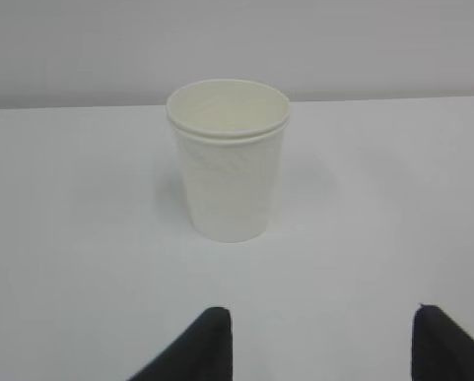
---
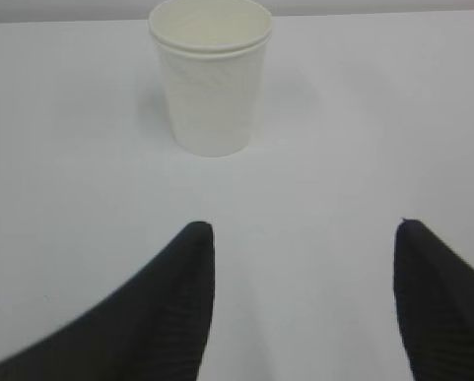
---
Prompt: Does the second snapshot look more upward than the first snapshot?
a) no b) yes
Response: a

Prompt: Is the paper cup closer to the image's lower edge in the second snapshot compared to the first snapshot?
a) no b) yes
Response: a

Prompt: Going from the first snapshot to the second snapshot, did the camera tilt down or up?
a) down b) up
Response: a

